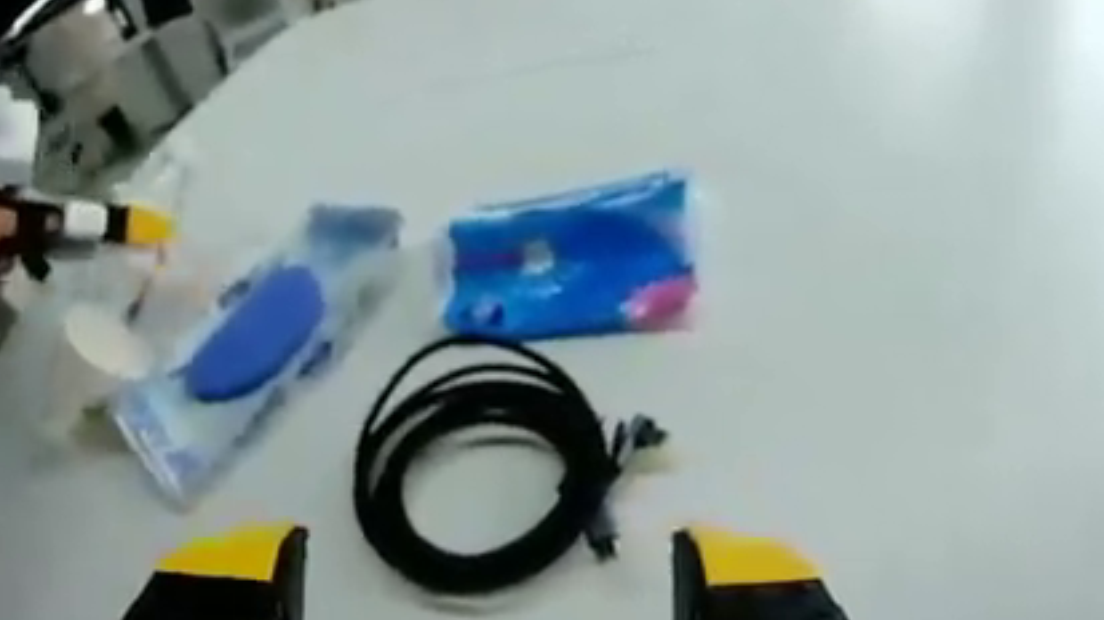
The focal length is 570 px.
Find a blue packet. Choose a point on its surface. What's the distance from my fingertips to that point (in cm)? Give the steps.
Where the fingertips would meet: pixel (523, 492), depth ≈ 12.8 cm
Blue packet: pixel (589, 263), depth ≈ 28.7 cm
Ahead = object depth - fingertip depth = 28.7 - 12.8 = 15.9 cm
Right of the fingertips ≈ 4.7 cm
Down from the fingertips ≈ -5.5 cm
Straight-line distance = √(ahead² + right² + down²) = √(15.9² + 4.7² + (-5.5)²) = 17.5 cm
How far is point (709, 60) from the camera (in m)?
0.43
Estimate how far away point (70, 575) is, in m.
0.23
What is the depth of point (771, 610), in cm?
7.0
